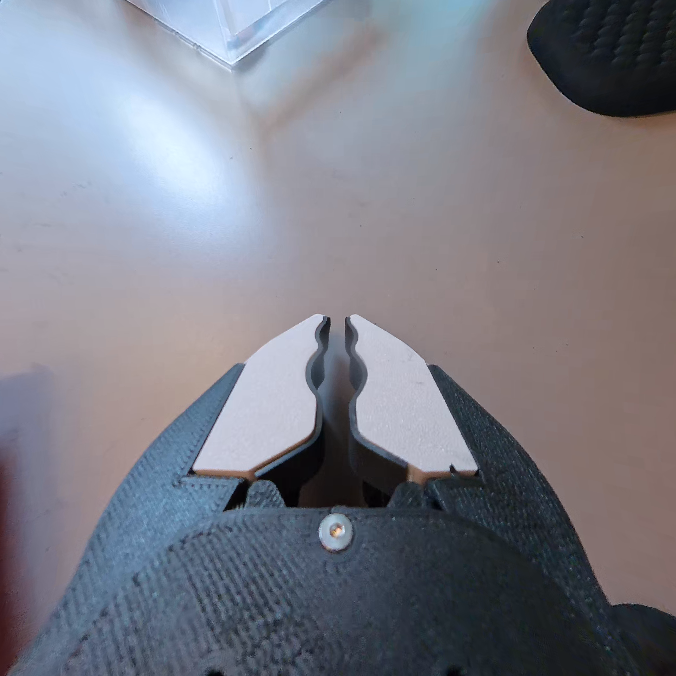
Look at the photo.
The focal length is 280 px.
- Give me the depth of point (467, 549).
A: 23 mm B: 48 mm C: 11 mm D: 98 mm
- B
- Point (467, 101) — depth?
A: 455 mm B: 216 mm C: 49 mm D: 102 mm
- B
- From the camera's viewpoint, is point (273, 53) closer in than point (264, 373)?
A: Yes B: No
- B
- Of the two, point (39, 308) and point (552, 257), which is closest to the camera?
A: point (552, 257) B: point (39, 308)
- B
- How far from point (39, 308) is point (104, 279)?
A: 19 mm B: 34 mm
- B
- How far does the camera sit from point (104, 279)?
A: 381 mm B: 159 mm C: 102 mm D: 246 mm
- B
